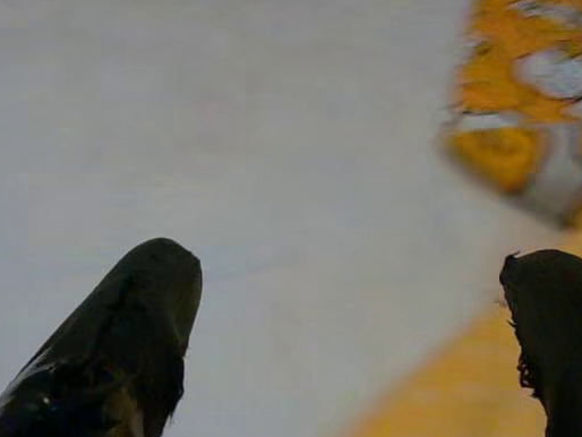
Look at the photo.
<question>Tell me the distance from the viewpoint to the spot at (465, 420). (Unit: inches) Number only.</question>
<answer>7.5</answer>
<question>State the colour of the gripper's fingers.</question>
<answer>The gripper's fingers are black.</answer>
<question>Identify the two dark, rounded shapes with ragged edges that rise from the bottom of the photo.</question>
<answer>Gripper fingers</answer>
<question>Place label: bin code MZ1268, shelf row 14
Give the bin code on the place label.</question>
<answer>The bin code is MZ1268.</answer>
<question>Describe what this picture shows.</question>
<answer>Two dark, worn gripper fingers reach over a pale, blurry surface, with an orange and white patterned item at the upper right and a yellow-orange area at the lower right.</answer>
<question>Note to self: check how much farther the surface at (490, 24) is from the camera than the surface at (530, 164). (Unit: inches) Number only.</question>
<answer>12.1</answer>
